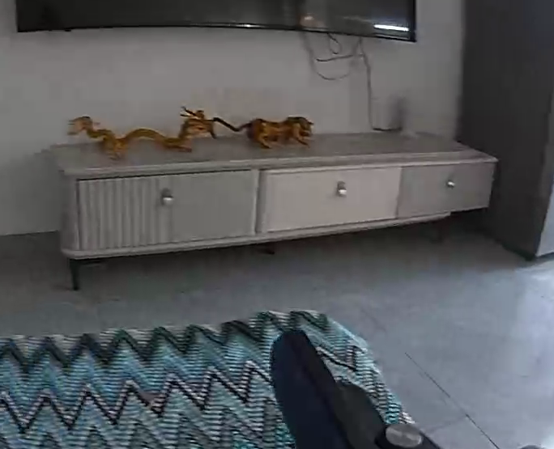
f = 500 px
What's the straight distance from the surface at (99,31) over to the surface at (519,135)? That's roughly 1.77 m.
What's the straight distance from the surface at (37,286) over to the surface at (134,66)? That's roughly 0.81 m.
What's the straight distance from the surface at (214,36) over to the surface at (117,146)? That's roughly 0.54 m.
Relative to the camera, is the surface at (364,244) farther off than the surface at (214,36)? Yep.
Along the viewing direction, how far away is the surface at (117,146)? Around 1.51 m.
